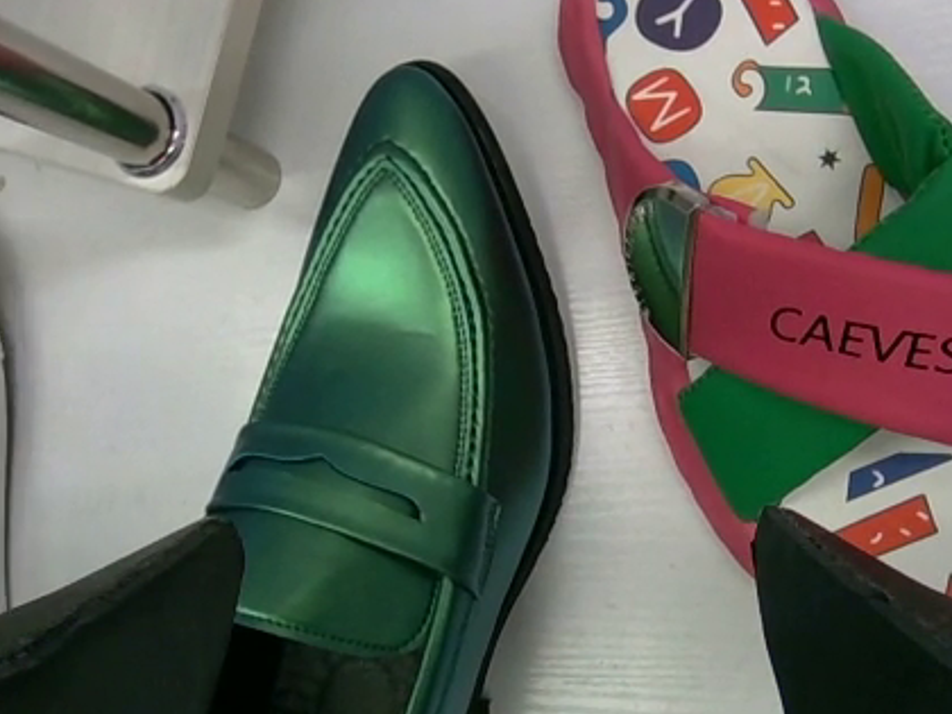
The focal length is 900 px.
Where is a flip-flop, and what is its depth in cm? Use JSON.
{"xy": [855, 391], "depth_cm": 22.5}
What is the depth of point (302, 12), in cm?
35.6
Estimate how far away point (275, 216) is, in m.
0.36
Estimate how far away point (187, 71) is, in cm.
29.5
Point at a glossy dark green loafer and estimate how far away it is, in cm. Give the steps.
Location: (393, 481)
Edge pixels: (219, 485), (526, 576)
Size in pixels = √((526 − 219)² + (576 − 485)²) = 320 px
Actual size ≈ 10.7 cm
Depth = focal length × actual size / size in pixels = 900 × 10.7 / 320 = 30.1 cm
